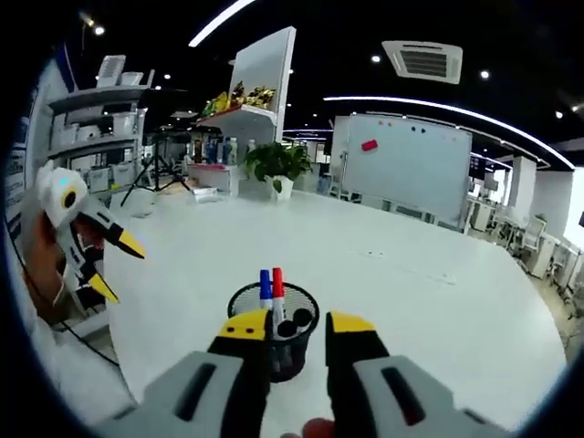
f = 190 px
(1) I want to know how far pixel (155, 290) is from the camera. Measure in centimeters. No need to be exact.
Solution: about 26 centimeters
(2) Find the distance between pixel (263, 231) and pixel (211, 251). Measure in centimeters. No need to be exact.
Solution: about 19 centimeters
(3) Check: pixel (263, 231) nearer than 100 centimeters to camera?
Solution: yes
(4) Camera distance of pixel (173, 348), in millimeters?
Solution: about 171 millimeters
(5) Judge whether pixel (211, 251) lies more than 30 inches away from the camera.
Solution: no
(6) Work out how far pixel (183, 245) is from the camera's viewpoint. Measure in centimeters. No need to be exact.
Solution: about 44 centimeters
